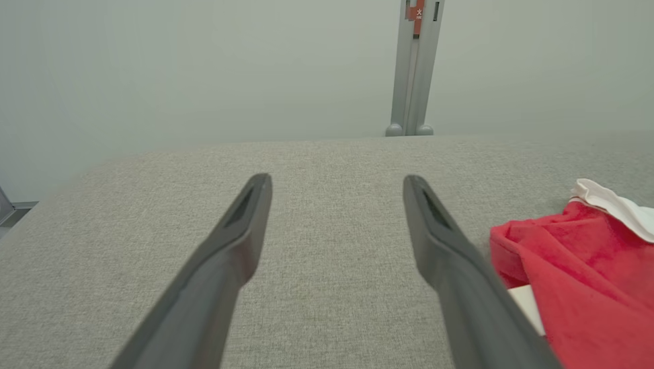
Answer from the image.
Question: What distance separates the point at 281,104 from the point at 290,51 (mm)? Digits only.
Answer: 117

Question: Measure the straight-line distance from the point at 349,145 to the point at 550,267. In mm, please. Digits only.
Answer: 278

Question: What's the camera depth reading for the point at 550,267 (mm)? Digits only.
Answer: 187

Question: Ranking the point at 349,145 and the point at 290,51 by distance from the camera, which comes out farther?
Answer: point at 290,51

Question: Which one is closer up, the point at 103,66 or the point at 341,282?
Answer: point at 341,282

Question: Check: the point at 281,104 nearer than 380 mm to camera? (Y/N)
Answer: N

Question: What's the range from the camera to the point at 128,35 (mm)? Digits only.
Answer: 614

